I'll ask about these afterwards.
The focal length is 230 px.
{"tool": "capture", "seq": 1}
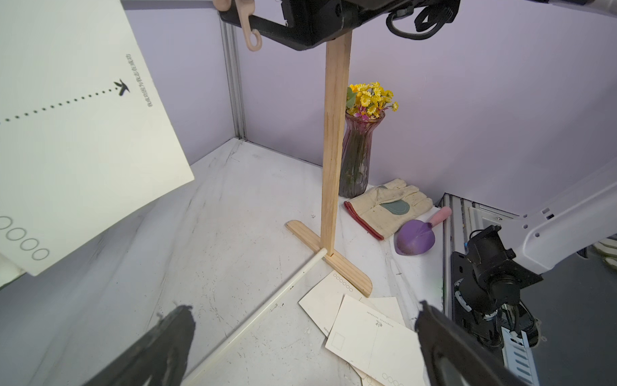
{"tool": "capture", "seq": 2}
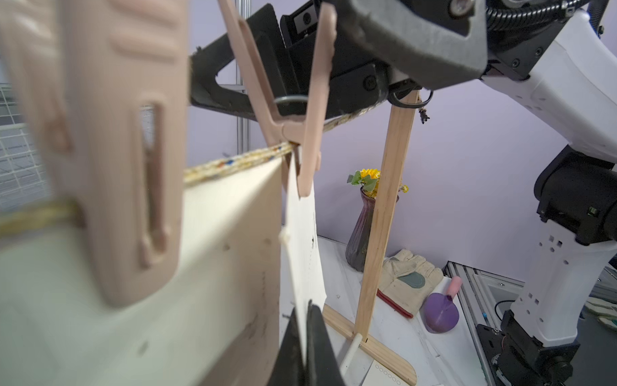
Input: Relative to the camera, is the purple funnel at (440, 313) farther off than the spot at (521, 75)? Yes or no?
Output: yes
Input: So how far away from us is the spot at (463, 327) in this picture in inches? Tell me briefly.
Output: Roughly 20.7 inches from the viewpoint.
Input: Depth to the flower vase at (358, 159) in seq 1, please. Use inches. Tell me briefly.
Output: 22.5 inches.
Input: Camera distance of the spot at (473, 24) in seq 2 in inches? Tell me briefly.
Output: I'd estimate 3.1 inches.
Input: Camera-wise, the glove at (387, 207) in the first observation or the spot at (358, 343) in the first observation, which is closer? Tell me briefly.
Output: The spot at (358, 343) in the first observation is the nearer one.
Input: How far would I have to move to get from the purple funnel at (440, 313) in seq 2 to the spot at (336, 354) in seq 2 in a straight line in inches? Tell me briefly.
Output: Just about 23.1 inches.
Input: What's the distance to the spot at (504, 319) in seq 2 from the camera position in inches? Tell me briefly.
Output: The spot at (504, 319) in seq 2 sits about 16.4 inches away.
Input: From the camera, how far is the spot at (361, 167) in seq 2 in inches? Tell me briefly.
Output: I'd say 27.2 inches.
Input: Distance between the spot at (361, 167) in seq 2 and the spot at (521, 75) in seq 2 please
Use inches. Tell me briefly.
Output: Straight line: 19.6 inches.
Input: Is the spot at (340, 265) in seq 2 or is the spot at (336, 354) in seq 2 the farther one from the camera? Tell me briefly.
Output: It would be the spot at (340, 265) in seq 2.
